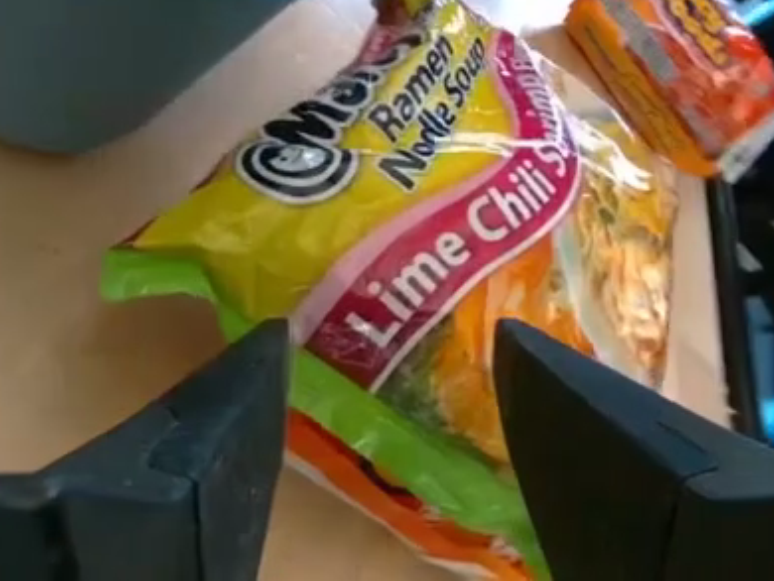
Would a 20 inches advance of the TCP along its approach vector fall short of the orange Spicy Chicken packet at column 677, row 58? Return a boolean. false
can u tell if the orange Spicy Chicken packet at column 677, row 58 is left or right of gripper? right
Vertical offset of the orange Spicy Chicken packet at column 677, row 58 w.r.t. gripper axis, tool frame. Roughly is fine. up 1 inch
